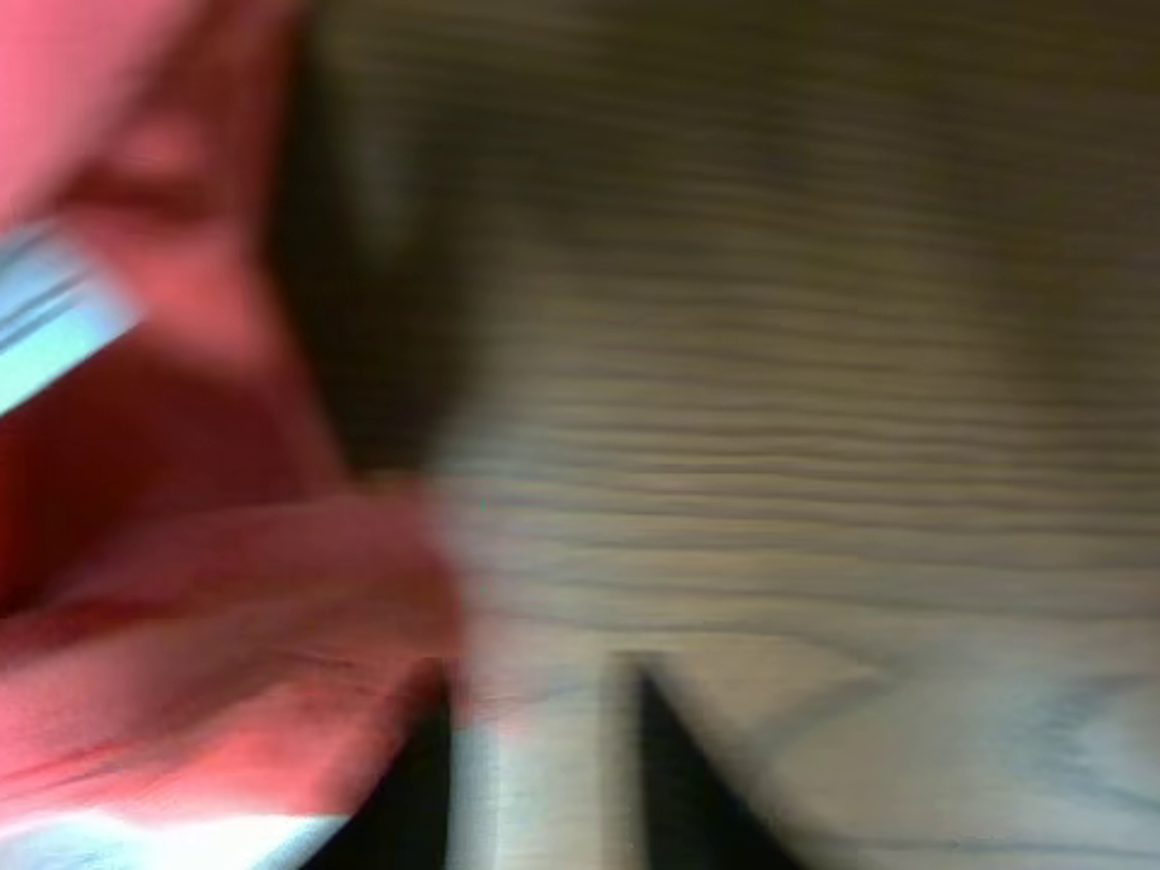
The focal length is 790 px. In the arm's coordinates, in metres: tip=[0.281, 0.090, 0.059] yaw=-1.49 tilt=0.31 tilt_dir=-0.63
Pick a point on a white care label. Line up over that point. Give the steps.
White care label: pixel (25, 310)
Where the gripper would land: (471, 533)
Gap right in the picture ~ -0.076 m
Gap up in the picture ~ 0.047 m
Picture right, in the arm's axes = (cos(yaw), sin(yaw)) = (cos(-1.49), sin(-1.49)) = (0.081, -0.997)
Picture up, in the arm's axes = (-sin(yaw), cos(yaw)) = (0.997, 0.081)
Move = gap right * picture right + gap up * picture up = -0.076 * (0.081, -0.997) + 0.047 * (0.997, 0.081) = (0.041, 0.080) m
New position = tip + move = (0.281, 0.090) + (0.041, 0.080) = (0.322, 0.170) m
Length of the move = sqrt(0.041**2 + 0.080**2) = 0.090 m
Already lined up (within 0.02 m)? 0.090 >= 0.02, so no
